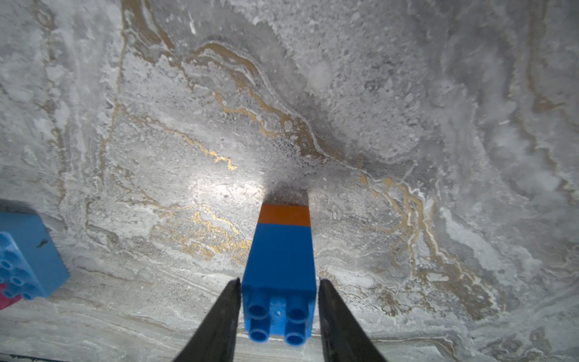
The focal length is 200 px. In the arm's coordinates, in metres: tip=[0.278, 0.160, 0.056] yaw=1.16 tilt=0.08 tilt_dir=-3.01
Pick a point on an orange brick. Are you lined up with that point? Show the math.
Orange brick: pixel (284, 214)
Where the gripper would land: (282, 292)
Gap right in the image ≈ -0.001 m
Gap up in the image ≈ 0.015 m
Image right, in the arm's axes = (cos(yaw), sin(yaw)) = (cos(1.16), sin(1.16)) = (0.399, 0.917)
Image up, in the arm's axes = (-sin(yaw), cos(yaw)) = (-0.917, 0.399)
Move = gap right × image right + gap up × image up = -0.001 × (0.399, 0.917) + 0.015 × (-0.917, 0.399) = (-0.014, 0.005) m
New position = tip + move = (0.278, 0.160) + (-0.014, 0.005) = (0.264, 0.165) m
Distance to move = √((-0.014)² + 0.005²) = 0.015 m
Lined up (within 0.02 m)? 0.015 < 0.02, so yes
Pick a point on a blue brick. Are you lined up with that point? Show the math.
Blue brick: pixel (279, 266)
Where the gripper would land: (282, 292)
Gap right in the image ≈ -0.001 m
Gap up in the image ≈ 0.013 m
Image right, in the arm's axes = (cos(yaw), sin(yaw)) = (cos(1.16), sin(1.16)) = (0.399, 0.917)
Image up, in the arm's axes = (-sin(yaw), cos(yaw)) = (-0.917, 0.399)
Move = gap right × image right + gap up × image up = -0.001 × (0.399, 0.917) + 0.013 × (-0.917, 0.399) = (-0.012, 0.004) m
New position = tip + move = (0.278, 0.160) + (-0.012, 0.004) = (0.266, 0.164) m
Distance to move = √((-0.012)² + 0.004²) = 0.013 m
Lined up (within 0.02 m)? 0.013 < 0.02, so yes
